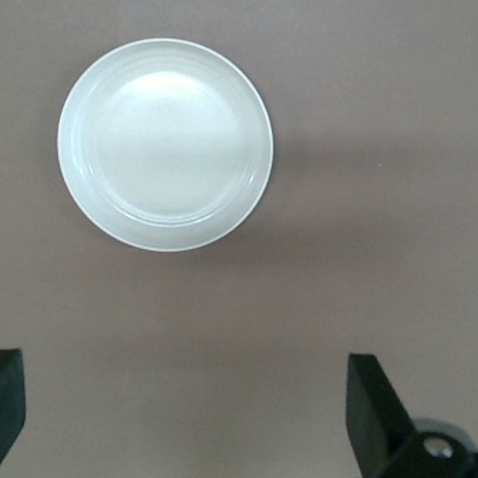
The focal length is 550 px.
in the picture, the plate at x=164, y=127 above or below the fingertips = above
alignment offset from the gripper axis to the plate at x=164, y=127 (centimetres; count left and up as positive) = +4.5, +5.3
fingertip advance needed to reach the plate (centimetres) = 36.6
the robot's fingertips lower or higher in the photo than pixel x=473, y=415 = higher
